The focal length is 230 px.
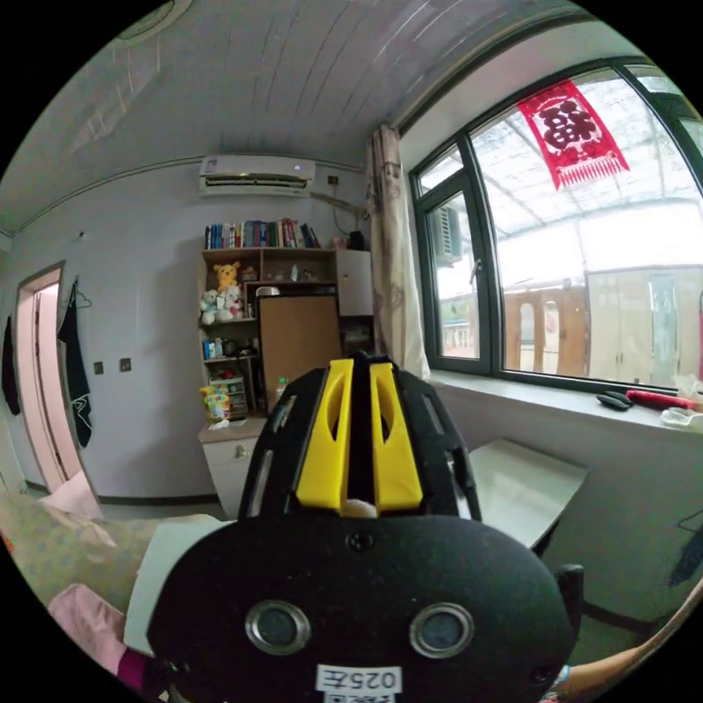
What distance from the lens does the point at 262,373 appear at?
1.399m

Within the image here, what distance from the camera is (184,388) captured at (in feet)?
4.677

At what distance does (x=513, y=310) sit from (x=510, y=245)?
38.1 cm

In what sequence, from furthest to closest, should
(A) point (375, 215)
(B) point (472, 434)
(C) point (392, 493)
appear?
(A) point (375, 215)
(B) point (472, 434)
(C) point (392, 493)

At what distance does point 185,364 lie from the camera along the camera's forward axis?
4.701 ft

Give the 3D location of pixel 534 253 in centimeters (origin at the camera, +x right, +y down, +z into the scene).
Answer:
(96.4, -53.8, 91.7)

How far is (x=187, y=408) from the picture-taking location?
142.6cm

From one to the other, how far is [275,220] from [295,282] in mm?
647

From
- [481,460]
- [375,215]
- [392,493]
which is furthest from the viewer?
[375,215]

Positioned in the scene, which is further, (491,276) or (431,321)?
(431,321)

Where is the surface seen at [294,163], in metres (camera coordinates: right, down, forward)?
(-0.490, -1.525, 1.484)

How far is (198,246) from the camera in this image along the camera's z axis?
4.737ft

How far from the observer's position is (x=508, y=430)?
0.816 meters

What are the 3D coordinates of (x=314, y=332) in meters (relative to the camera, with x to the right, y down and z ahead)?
(-0.244, -0.124, 1.499)

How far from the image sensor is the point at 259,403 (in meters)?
1.481

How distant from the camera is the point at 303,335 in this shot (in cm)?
147.2

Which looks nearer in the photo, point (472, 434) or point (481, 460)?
point (481, 460)

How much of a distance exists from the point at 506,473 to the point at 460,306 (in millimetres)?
1182

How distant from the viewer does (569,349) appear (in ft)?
2.615

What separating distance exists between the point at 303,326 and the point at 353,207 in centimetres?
122.0

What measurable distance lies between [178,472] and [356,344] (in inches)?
69.80

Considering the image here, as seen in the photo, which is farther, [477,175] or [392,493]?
[477,175]

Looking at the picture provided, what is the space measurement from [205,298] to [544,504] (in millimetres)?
1899
